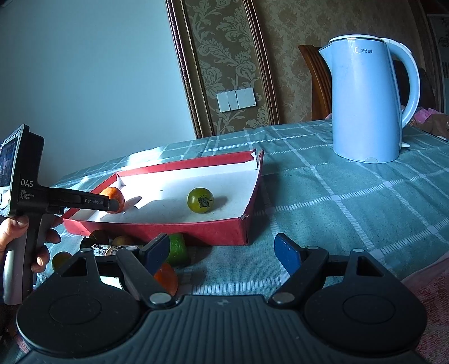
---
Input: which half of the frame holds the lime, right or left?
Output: left
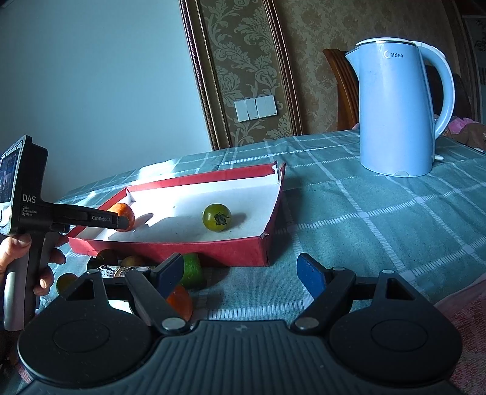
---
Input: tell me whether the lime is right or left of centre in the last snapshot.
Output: left
